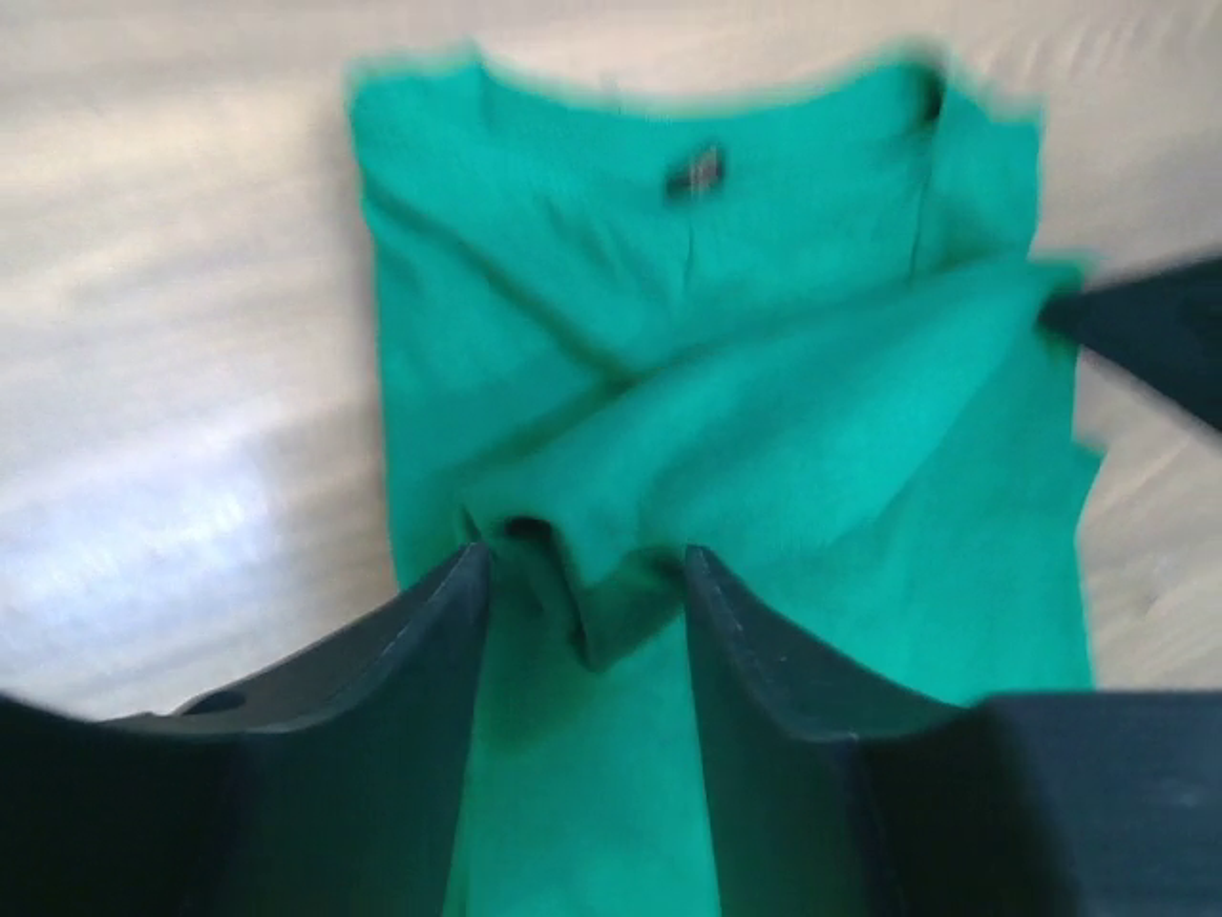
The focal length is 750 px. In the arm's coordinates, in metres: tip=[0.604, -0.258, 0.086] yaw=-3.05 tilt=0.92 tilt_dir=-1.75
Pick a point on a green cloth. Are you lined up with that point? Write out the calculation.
Green cloth: at (791, 371)
Spot straight below the gripper: (584, 561)
Error right in the image ≈ 0.054 m
Error up in the image ≈ 0.041 m
Image right, in the arm's axes = (cos(yaw), sin(yaw)) = (cos(-3.05), sin(-3.05)) = (-0.996, -0.091)
Image up, in the arm's axes = (-sin(yaw), cos(yaw)) = (0.091, -0.996)
Move = error right × image right + error up × image up = 0.054 × (-0.996, -0.091) + 0.041 × (0.091, -0.996) = (-0.050, -0.046) m
New position = tip + move = (0.604, -0.258) + (-0.050, -0.046) = (0.554, -0.304) m
Distance to move = √((-0.050)² + (-0.046)²) = 0.068 m
Lined up (within 0.02 m)? 0.068 ≥ 0.02, so no
